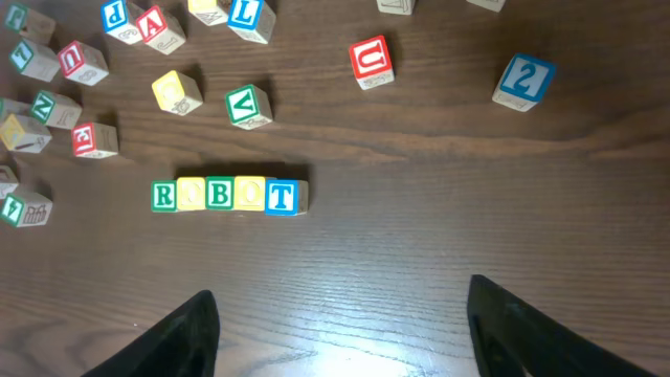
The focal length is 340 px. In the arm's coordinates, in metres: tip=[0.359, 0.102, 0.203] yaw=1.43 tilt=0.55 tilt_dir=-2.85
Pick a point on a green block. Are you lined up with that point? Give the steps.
Green block: pixel (220, 184)
Going straight down, the gripper lands at: (392, 242)
Offset right in the picture ≈ -0.151 m
Offset up in the picture ≈ 0.051 m
Picture right, in the arm's axes = (cos(yaw), sin(yaw)) = (cos(1.43), sin(1.43)) = (0.140, 0.990)
Picture up, in the arm's axes = (-sin(yaw), cos(yaw)) = (-0.990, 0.140)
Move = offset right × picture right + offset up × picture up = -0.151 × (0.140, 0.990) + 0.051 × (-0.990, 0.140) = (-0.072, -0.142) m
Goal = tip + move = (0.359, 0.102) + (-0.072, -0.142) = (0.287, -0.040) m
Length of the move = √((-0.072)² + (-0.142)²) = 0.159 m
Lined up (within 0.02 m)? 0.159 ≥ 0.02, so no
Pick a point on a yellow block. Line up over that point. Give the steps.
Yellow block: pixel (190, 183)
Going straight down, the gripper lands at: (392, 242)
Offset right in the picture ≈ -0.183 m
Offset up in the picture ≈ 0.052 m
Picture right, in the arm's axes = (cos(yaw), sin(yaw)) = (cos(1.43), sin(1.43)) = (0.140, 0.990)
Picture up, in the arm's axes = (-sin(yaw), cos(yaw)) = (-0.990, 0.140)
Move = offset right × picture right + offset up × picture up = -0.183 × (0.140, 0.990) + 0.052 × (-0.990, 0.140) = (-0.077, -0.174) m
Goal = tip + move = (0.359, 0.102) + (-0.077, -0.174) = (0.282, -0.072) m
Length of the move = √((-0.077)² + (-0.174)²) = 0.190 m
Already lined up (within 0.02 m)? 0.190 ≥ 0.02, so no
